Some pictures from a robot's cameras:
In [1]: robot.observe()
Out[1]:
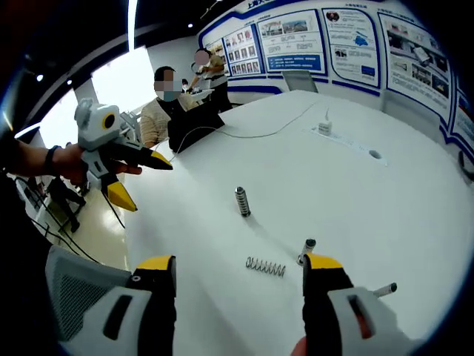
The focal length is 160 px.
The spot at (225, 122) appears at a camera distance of 613mm.
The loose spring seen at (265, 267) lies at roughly 184mm from the camera.
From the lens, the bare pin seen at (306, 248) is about 145mm away.
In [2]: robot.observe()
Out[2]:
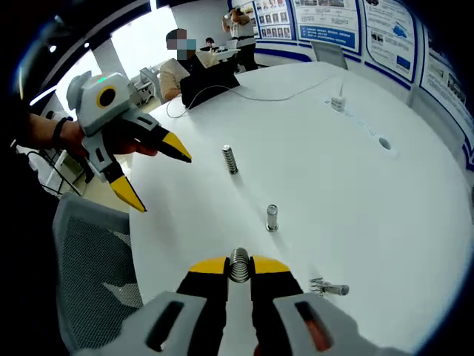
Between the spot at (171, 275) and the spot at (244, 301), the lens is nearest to the spot at (244, 301).
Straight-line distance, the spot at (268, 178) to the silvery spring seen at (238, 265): 178mm.
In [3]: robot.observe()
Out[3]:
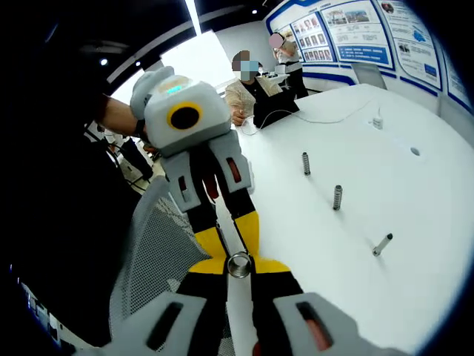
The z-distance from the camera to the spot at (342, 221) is 231mm.
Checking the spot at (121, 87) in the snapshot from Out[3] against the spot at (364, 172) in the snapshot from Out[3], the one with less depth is the spot at (364, 172) in the snapshot from Out[3].
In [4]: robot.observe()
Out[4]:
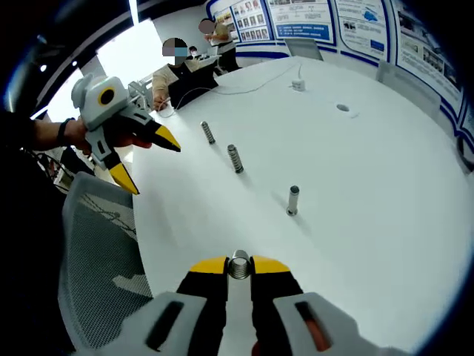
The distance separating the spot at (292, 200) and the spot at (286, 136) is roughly 177mm.
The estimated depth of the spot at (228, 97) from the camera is 502mm.
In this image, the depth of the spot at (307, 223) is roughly 199mm.
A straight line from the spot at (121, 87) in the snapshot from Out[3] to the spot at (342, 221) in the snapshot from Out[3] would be 5298mm long.
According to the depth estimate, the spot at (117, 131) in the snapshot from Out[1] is 195mm from the camera.
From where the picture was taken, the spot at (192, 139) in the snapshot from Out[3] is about 134mm away.
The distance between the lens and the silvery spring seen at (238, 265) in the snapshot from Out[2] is 101mm.
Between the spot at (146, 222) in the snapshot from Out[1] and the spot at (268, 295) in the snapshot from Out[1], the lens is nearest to the spot at (268, 295) in the snapshot from Out[1].
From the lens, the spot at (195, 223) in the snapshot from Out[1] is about 261mm away.
